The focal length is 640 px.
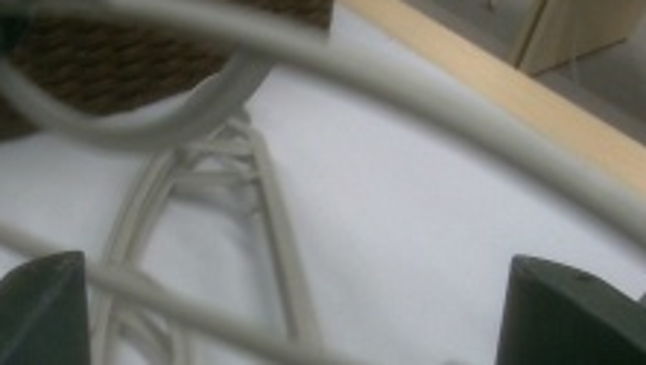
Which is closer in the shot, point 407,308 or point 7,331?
point 7,331

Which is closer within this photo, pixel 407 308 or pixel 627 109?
pixel 407 308

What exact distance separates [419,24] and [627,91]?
1.55 meters

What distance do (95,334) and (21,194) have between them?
0.12 meters

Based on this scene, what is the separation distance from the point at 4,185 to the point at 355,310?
0.708ft

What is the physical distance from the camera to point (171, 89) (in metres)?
0.45

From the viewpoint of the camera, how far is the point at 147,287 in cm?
29.7

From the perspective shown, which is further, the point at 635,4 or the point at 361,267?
the point at 635,4

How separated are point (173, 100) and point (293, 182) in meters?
0.12

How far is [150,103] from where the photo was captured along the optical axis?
44.1cm

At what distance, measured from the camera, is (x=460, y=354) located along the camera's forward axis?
1.050ft

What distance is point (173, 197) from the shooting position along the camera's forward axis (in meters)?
0.37

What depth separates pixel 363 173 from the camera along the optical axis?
1.376ft

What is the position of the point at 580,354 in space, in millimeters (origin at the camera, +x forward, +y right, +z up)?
(87, 34, -23)

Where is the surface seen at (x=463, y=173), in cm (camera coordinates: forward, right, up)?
(43.6, 9.0, 0.5)

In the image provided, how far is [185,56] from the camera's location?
443mm

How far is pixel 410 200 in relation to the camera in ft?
1.33
